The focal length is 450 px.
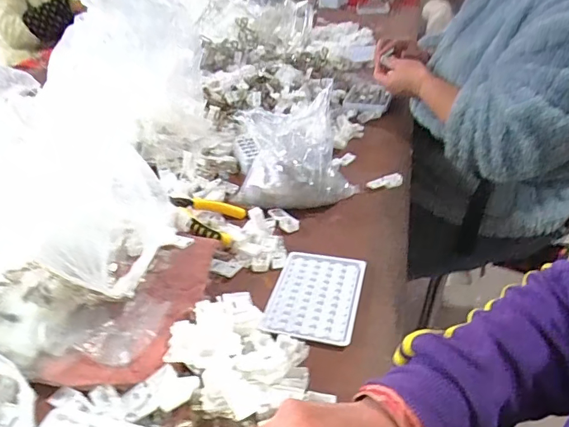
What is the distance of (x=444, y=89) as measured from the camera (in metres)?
0.825

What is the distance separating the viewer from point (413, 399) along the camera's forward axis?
298mm

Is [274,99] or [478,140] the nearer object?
[478,140]

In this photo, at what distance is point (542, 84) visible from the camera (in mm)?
636

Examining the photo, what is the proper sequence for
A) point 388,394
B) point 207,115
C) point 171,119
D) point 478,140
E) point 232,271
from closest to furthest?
point 388,394 < point 232,271 < point 478,140 < point 171,119 < point 207,115

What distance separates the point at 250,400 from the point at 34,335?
20.7 centimetres

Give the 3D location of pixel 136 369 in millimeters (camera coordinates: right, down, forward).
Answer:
(-138, 145, 416)

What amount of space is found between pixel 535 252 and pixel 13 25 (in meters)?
1.780

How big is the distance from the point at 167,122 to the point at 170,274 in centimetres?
38.3

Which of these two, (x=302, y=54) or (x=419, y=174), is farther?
(x=302, y=54)

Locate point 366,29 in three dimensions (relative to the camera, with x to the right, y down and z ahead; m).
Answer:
(0.285, -0.637, 1.548)

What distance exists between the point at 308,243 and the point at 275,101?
446 mm

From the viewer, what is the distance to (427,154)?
88.3 cm

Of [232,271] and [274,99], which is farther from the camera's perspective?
[274,99]

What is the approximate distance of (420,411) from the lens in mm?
294

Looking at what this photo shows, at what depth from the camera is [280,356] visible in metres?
0.409

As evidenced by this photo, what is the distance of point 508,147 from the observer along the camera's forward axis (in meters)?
0.671

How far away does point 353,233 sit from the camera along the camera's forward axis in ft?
1.973

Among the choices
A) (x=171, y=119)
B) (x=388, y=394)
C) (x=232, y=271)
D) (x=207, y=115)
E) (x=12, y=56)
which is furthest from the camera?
(x=12, y=56)

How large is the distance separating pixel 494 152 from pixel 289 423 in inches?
22.57

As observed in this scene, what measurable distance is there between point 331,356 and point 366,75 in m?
0.841

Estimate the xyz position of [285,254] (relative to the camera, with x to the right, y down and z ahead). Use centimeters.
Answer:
(0.1, 5.2, 56.4)

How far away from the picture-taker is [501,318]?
344 millimetres
